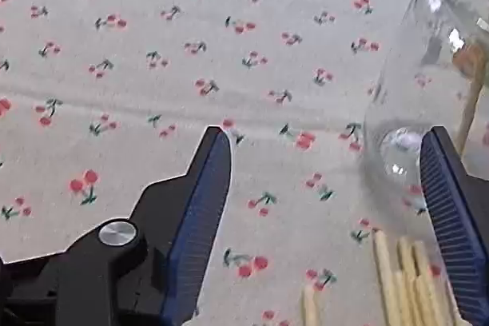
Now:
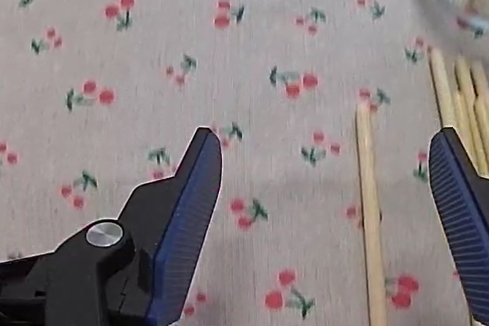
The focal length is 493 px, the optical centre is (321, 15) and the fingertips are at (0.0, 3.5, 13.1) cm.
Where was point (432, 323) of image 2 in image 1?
out of view
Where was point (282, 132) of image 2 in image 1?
[235, 310]
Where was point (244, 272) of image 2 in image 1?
out of view
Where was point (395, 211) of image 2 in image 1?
out of view
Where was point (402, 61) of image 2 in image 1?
[347, 242]
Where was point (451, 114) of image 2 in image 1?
[391, 293]
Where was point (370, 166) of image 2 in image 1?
out of view
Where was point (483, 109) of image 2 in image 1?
[423, 286]
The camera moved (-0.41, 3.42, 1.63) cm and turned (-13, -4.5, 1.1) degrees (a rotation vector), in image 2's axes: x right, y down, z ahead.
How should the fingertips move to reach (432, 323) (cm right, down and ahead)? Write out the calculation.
Match in image 1: out of view, so can't triangulate
Depth by eye: about 14.1 cm
Right of the camera: about 3.8 cm
Down from the camera: about 10.5 cm
Offset = (right, down, depth) - fingertips = (3.8, 10.5, 14.1) - (0.0, 3.5, 13.1) = (3.8, 7.0, 1.0) cm
Between the fingers? no
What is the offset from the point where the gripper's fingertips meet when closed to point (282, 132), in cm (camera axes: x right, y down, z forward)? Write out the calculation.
Match in image 1: (235, 310)
Lens distortion: too large to triangulate
Depth by eye: about 17.9 cm
Right of the camera = (x - centre x) * depth / focal length = (282 - 321) * 17.9 / 493 = -1.4 cm
Down from the camera = (y - centre y) * depth / focal length = (132 - 15) * 17.9 / 493 = 4.2 cm
Offset = (right, down, depth) - fingertips = (-1.4, 4.2, 17.9) - (0.0, 3.5, 13.1) = (-1.4, 0.7, 4.8) cm
Between the fingers? no
